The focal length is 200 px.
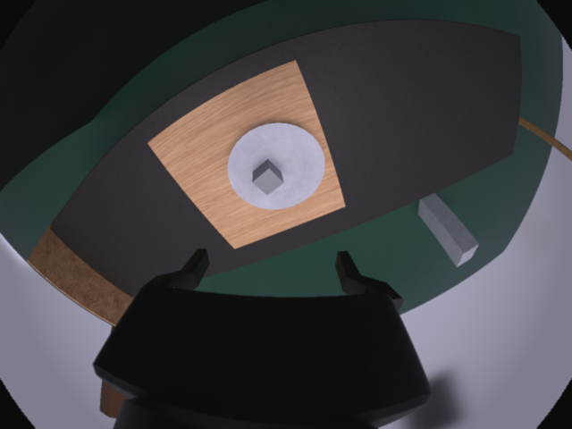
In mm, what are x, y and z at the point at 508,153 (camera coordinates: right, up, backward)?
(910, 250, -447)

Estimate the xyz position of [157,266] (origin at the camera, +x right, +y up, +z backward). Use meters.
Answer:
(-0.438, -0.178, -0.589)

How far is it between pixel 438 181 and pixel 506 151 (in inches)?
17.18

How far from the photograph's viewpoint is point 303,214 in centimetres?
51.7

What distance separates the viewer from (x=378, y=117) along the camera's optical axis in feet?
1.207

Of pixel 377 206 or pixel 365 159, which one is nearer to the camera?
pixel 365 159

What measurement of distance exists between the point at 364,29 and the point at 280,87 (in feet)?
0.660

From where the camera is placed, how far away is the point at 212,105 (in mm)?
319

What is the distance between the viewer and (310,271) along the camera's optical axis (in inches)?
71.46

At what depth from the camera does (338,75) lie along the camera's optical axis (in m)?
0.308

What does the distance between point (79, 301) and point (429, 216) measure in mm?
2134

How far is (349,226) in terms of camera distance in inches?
22.40

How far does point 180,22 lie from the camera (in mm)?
416

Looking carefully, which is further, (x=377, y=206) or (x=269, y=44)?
(x=269, y=44)

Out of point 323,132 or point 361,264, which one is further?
point 361,264

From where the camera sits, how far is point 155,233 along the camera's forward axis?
495 mm

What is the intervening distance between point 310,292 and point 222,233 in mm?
1820

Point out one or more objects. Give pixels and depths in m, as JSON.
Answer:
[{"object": "cube", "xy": [267, 177], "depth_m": 0.381}, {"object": "plate", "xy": [285, 155], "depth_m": 0.403}]
